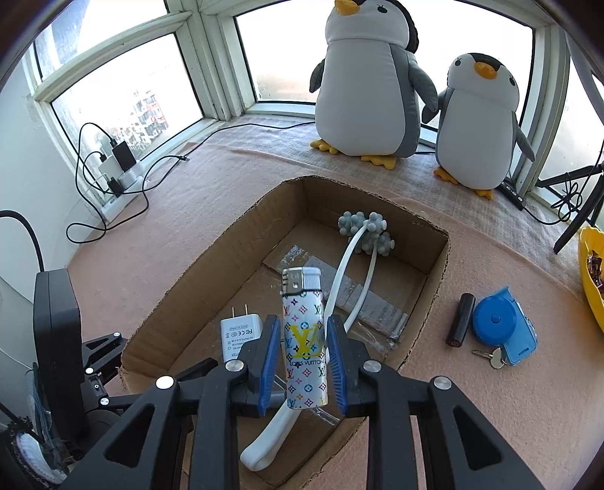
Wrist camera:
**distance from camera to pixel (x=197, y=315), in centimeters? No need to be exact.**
20 centimeters

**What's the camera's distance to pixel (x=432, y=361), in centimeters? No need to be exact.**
17 centimeters

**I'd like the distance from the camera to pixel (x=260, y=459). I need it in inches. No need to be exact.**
5 inches

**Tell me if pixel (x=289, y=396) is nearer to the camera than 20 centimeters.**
Yes

